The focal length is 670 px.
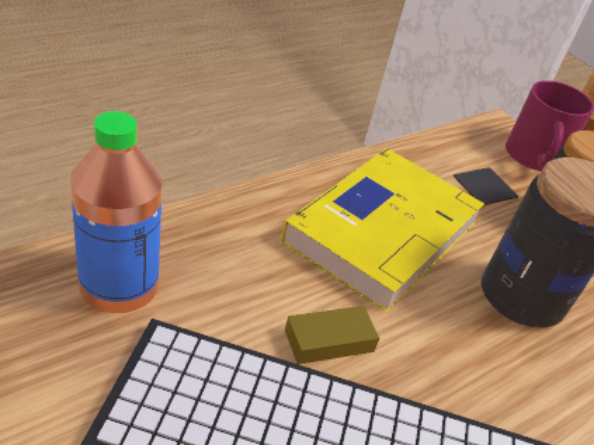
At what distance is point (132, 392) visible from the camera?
503 millimetres

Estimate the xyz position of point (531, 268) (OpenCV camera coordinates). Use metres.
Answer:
(0.211, 0.042, 0.607)

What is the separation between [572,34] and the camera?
1722 millimetres

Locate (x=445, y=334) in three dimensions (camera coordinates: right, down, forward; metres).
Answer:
(0.139, 0.105, 0.625)

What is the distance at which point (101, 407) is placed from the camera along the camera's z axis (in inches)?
19.44

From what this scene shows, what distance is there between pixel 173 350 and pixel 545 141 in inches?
21.20

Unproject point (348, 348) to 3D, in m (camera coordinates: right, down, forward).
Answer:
(0.045, 0.109, 0.578)

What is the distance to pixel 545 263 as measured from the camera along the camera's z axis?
595 mm

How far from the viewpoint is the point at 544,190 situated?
0.58m

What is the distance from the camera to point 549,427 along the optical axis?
56.6 centimetres

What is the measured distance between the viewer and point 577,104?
0.86m

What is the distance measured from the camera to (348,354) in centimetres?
58.4

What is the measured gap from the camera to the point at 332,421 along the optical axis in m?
0.52
